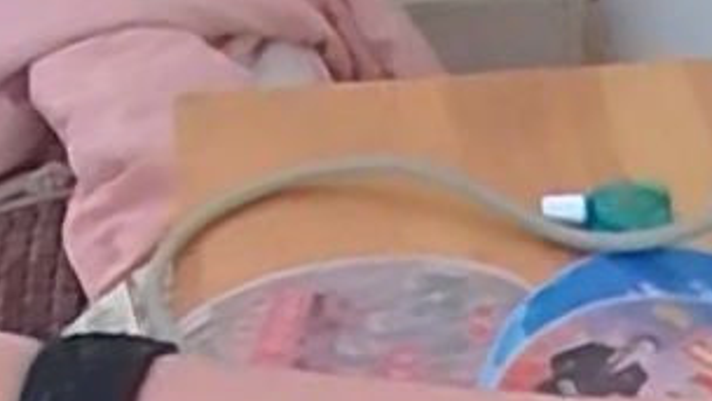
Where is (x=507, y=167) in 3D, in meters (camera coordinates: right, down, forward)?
(0.077, -0.017, 0.823)

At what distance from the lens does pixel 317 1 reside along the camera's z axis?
4.170 feet

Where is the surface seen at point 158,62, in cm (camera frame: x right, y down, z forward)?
(-14.5, -10.2, 117.4)

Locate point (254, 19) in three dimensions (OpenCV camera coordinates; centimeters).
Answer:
(-8.0, -14.1, 125.3)

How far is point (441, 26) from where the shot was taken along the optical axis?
1.510 metres

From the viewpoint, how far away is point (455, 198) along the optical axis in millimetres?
748

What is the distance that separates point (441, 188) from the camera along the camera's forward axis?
749 millimetres

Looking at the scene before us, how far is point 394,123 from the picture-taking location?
0.809 meters

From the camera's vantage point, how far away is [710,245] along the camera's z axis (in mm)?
719

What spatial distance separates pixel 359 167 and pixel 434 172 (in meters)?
0.036

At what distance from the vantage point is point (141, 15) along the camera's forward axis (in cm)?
121.6

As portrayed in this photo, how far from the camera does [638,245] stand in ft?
2.351

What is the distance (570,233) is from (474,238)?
4.4 cm

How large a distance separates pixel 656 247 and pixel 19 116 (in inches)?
24.59

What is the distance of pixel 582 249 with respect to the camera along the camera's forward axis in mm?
725

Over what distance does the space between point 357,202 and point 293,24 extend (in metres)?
0.527

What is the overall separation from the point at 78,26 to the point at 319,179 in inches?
19.81

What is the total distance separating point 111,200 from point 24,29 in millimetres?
215
